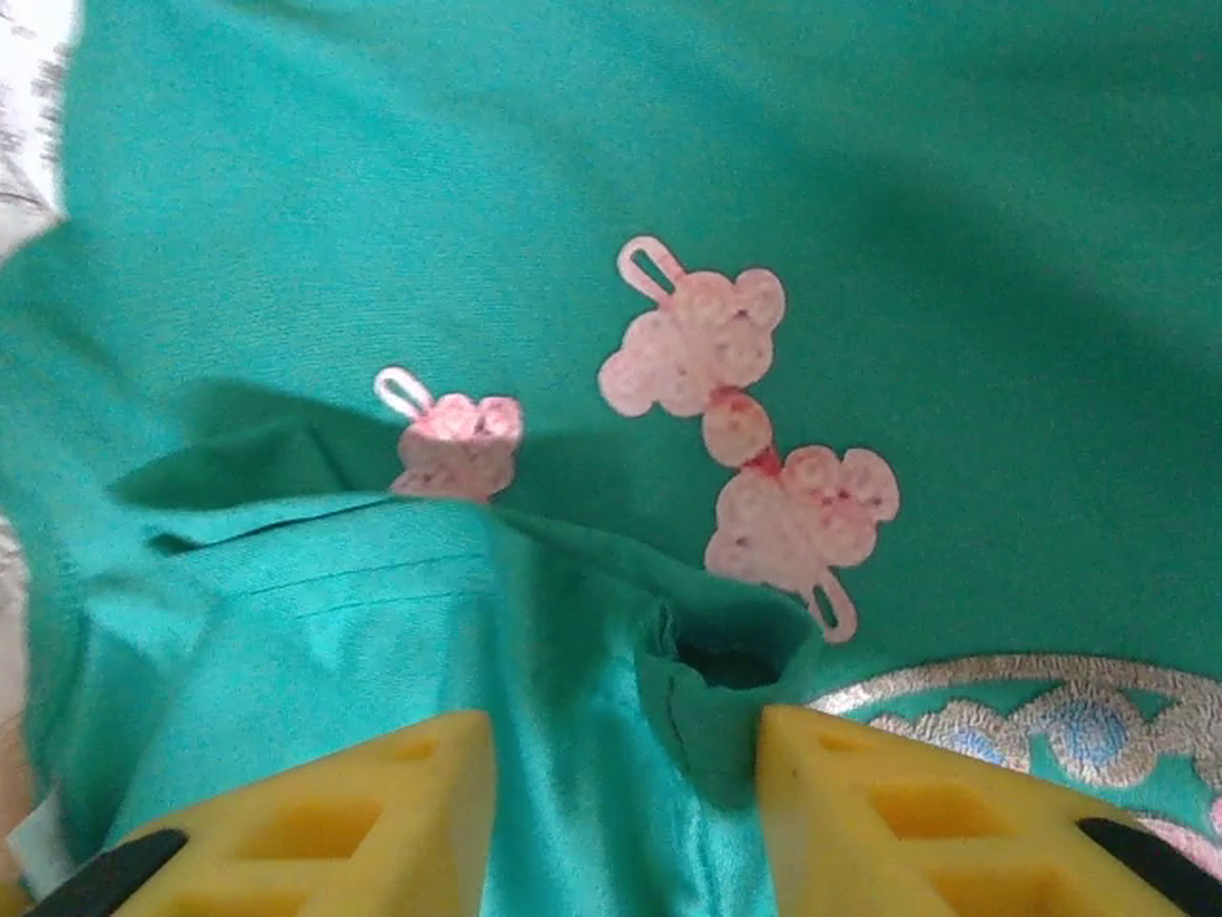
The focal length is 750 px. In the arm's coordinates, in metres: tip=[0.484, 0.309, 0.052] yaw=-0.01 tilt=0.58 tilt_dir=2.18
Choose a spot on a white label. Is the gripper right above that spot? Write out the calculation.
White label: at (35, 841)
Where the gripper would land: (659, 709)
Error right in the picture ≈ -0.138 m
Error up in the picture ≈ -0.040 m
Picture right, in the arm's axes = (cos(yaw), sin(yaw)) = (cos(-0.01), sin(-0.01)) = (1.000, -0.010)
Picture up, in the arm's axes = (-sin(yaw), cos(yaw)) = (0.010, 1.000)
Move = error right * picture right + error up * picture up = -0.138 * (1.000, -0.010) + (-0.040) * (0.010, 1.000) = (-0.138, -0.039) m
New position = tip + move = (0.484, 0.309) + (-0.138, -0.039) = (0.346, 0.270) m
Distance to move = sqrt((-0.138)^2 + (-0.039)^2) = 0.143 m
Lined up (within 0.02 m)? 0.143 >= 0.02, so no
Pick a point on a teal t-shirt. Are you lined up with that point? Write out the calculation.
Teal t-shirt: at (791, 325)
Where the gripper would land: (659, 709)
Error right in the picture ≈ 0.018 m
Error up in the picture ≈ 0.055 m
Picture right, in the arm's axes = (cos(yaw), sin(yaw)) = (cos(-0.01), sin(-0.01)) = (1.000, -0.010)
Picture up, in the arm's axes = (-sin(yaw), cos(yaw)) = (0.010, 1.000)
Move = error right * picture right + error up * picture up = 0.018 * (1.000, -0.010) + 0.055 * (0.010, 1.000) = (0.019, 0.055) m
New position = tip + move = (0.484, 0.309) + (0.019, 0.055) = (0.503, 0.364) m
Distance to move = sqrt(0.019^2 + 0.055^2) = 0.058 m
Lined up (within 0.02 m)? 0.058 >= 0.02, so no
